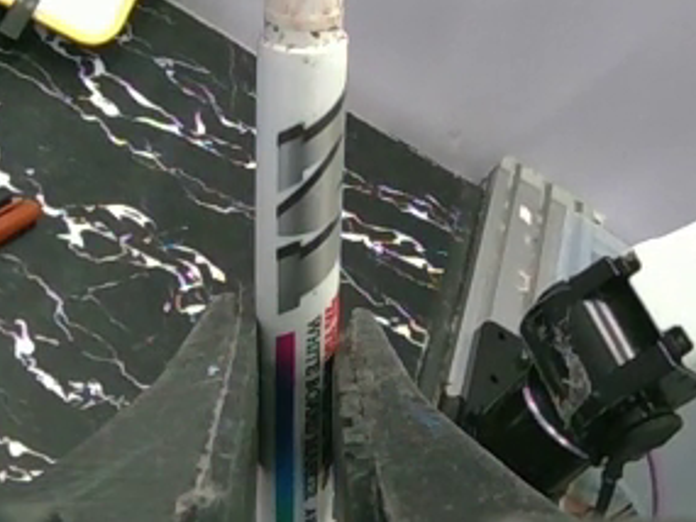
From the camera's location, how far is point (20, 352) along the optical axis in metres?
0.501

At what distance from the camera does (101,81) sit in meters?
0.659

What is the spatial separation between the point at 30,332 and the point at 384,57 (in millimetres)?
380

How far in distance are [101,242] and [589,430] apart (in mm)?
273

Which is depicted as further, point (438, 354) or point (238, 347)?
point (438, 354)

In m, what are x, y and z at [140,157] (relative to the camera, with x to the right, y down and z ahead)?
(-0.125, -0.063, 0.632)

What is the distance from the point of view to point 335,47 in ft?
0.371

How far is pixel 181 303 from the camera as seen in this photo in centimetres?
57.4

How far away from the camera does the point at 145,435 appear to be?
97mm

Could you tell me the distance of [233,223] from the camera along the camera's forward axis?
2.081ft

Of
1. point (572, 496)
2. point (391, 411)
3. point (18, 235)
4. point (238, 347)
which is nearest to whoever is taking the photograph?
point (391, 411)

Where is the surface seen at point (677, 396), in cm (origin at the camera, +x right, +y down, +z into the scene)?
(15.9, 6.5, 52.1)

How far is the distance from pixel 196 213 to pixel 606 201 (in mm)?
353

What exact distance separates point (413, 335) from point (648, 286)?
177 millimetres

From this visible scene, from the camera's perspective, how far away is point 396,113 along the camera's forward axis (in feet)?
2.672

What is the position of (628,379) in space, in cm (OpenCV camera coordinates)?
(13.3, 5.5, 51.0)

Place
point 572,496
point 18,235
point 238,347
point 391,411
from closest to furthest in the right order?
1. point 391,411
2. point 238,347
3. point 18,235
4. point 572,496

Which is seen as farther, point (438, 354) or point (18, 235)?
point (438, 354)

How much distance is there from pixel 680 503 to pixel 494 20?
1.139 ft

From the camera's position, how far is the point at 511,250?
761 millimetres

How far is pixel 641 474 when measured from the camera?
0.672 metres

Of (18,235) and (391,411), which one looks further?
(18,235)

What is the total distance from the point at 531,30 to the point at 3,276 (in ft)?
1.362
